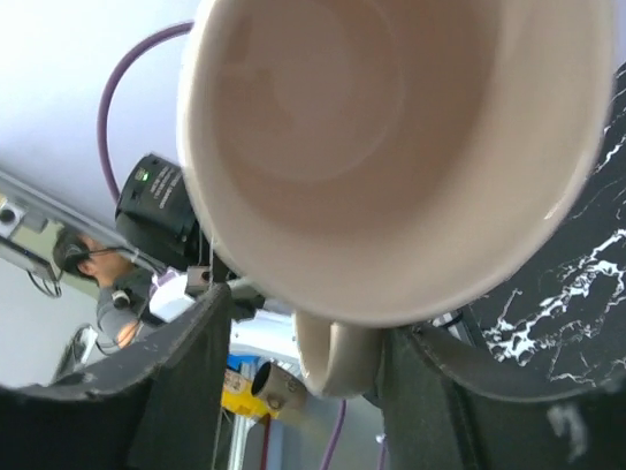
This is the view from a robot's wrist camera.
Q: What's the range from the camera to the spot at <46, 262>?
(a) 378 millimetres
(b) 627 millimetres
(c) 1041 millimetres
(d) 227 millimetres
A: b
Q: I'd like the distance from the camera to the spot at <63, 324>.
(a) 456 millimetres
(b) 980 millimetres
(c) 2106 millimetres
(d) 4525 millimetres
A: c
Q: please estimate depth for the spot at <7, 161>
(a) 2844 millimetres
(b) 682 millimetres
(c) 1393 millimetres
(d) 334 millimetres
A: b
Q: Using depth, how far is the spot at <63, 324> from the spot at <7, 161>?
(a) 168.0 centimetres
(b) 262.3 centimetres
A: a
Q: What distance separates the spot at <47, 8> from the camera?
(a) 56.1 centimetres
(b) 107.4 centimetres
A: a
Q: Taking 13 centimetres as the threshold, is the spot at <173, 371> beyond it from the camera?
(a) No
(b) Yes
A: a
